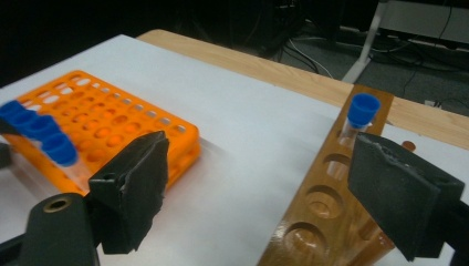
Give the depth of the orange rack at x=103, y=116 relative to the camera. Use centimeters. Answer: ~27.6 centimeters
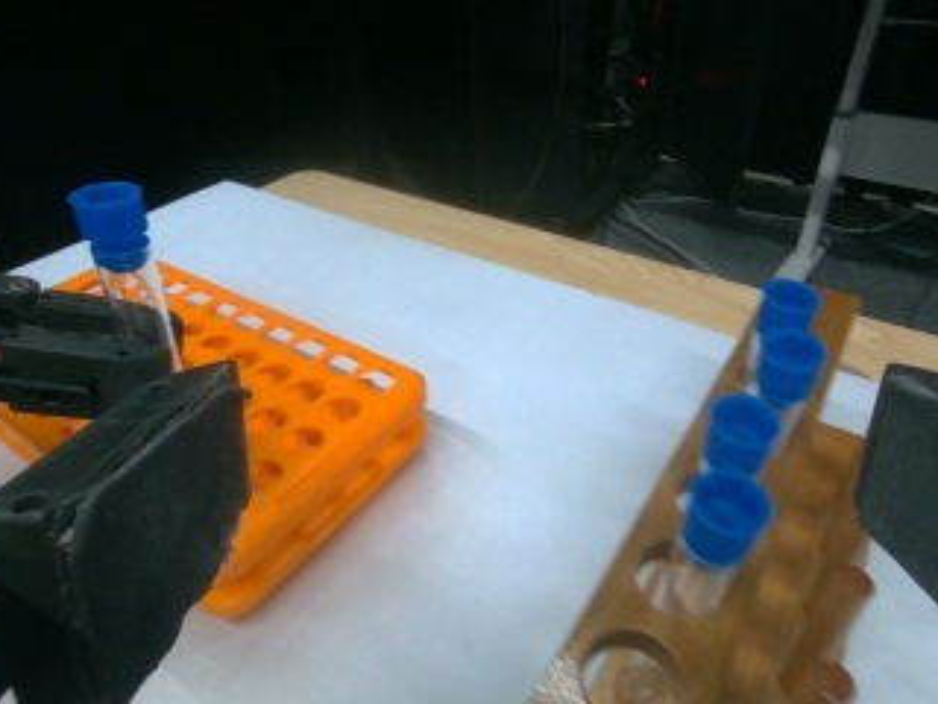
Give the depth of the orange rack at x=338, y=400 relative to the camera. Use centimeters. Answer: ~28.2 centimeters
